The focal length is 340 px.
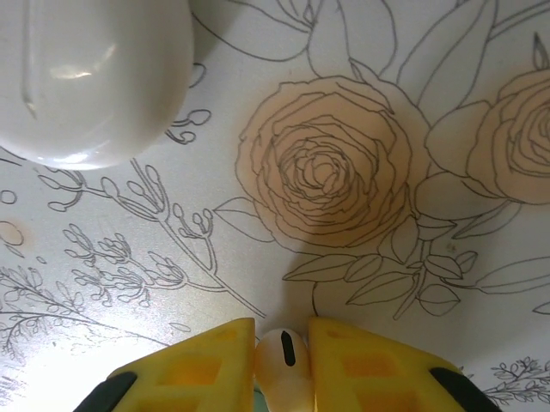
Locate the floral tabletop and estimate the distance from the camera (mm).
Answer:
(388, 103), 62 mm

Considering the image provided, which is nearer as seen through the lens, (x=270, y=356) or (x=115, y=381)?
(x=115, y=381)

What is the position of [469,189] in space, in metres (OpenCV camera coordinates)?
(0.038, -0.003, 0.067)

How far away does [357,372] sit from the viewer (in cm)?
7.2

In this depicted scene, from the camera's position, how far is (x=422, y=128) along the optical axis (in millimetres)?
63

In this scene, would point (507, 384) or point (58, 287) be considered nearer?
point (507, 384)

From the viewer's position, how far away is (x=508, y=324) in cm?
7.9

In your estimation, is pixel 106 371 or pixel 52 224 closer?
pixel 52 224

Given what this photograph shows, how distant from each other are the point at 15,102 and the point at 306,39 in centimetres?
5.0

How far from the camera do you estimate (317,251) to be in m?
0.081

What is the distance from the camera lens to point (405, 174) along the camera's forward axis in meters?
0.068

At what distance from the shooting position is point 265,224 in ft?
0.263

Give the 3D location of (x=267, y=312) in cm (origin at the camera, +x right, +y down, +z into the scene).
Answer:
(-0.3, 3.0, 9.3)

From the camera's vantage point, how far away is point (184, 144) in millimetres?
75

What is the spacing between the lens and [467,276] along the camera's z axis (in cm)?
7.5

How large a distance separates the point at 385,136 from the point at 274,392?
0.065 m

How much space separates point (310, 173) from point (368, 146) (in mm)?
13

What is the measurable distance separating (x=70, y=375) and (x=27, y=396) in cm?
3.7
